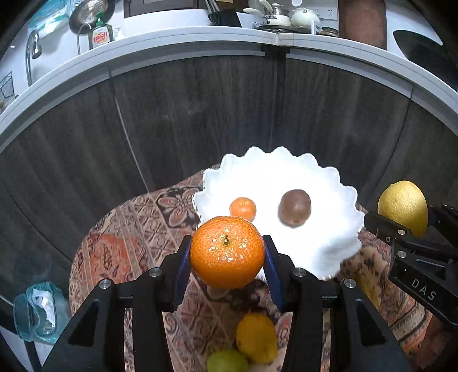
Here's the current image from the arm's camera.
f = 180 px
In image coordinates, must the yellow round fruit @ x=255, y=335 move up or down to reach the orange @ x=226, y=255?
up
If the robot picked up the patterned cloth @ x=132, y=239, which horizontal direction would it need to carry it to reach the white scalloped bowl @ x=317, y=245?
right
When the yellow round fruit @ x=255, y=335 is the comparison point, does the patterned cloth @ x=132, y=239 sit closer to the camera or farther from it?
farther
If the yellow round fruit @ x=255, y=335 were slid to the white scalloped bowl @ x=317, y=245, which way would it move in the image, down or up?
up
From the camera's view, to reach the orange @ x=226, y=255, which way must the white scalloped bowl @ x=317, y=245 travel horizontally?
left
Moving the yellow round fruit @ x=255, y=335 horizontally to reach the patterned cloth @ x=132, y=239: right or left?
left
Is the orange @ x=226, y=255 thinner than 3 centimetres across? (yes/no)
no
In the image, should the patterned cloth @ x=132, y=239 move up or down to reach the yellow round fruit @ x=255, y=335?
down
